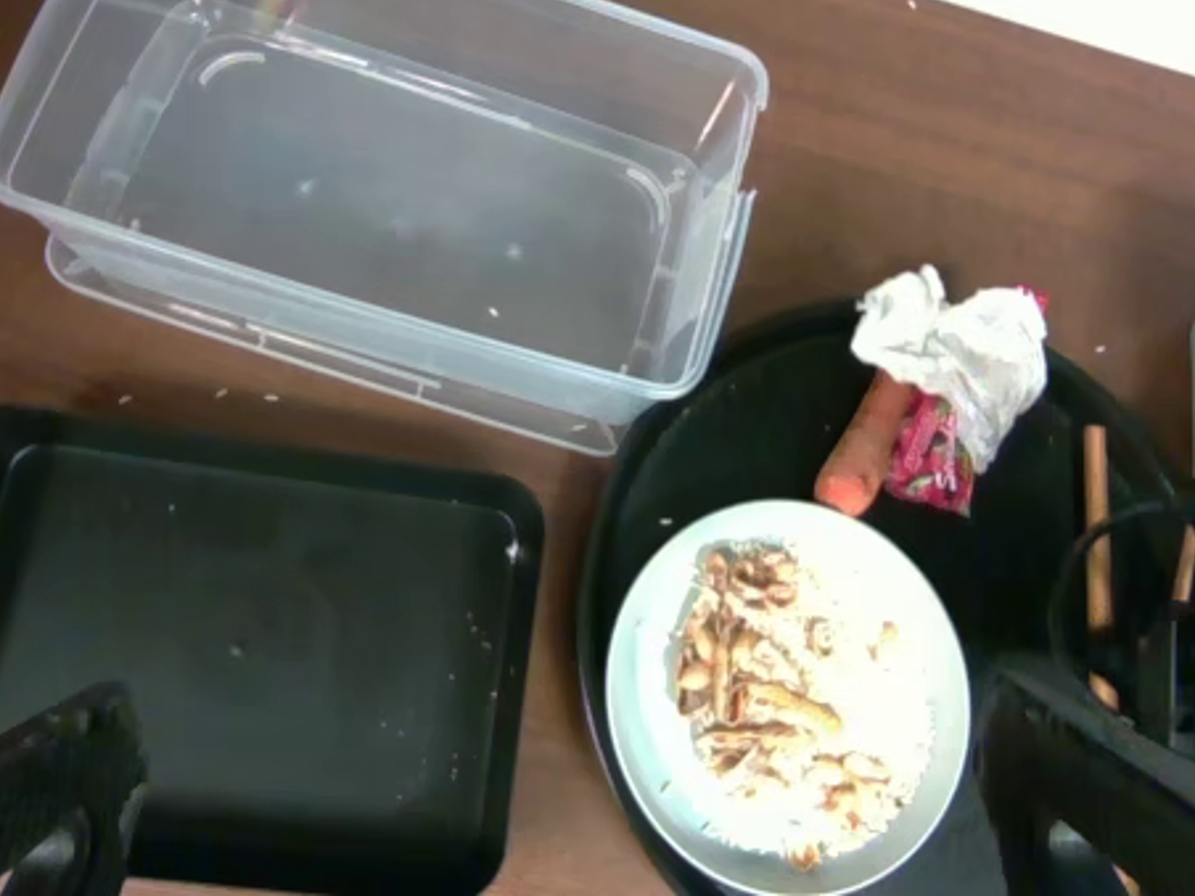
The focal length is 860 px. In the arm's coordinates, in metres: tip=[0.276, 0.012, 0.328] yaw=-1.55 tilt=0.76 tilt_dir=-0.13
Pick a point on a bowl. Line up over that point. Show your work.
Bowl: at (834, 540)
Going straight down, the gripper lands at: (464, 690)
Offset right in the picture ≈ 0.189 m
Offset up in the picture ≈ 0.076 m
Picture right, in the arm's axes = (cos(yaw), sin(yaw)) = (cos(-1.55), sin(-1.55)) = (0.021, -1.000)
Picture up, in the arm's axes = (-sin(yaw), cos(yaw)) = (1.000, 0.021)
Move = offset right * picture right + offset up * picture up = 0.189 * (0.021, -1.000) + 0.076 * (1.000, 0.021) = (0.080, -0.187) m
Target = tip + move = (0.276, 0.012) + (0.080, -0.187) = (0.356, -0.175) m
Length of the move = sqrt(0.080^2 + (-0.187)^2) = 0.203 m
Already lined up (within 0.02 m)? 0.203 >= 0.02, so no
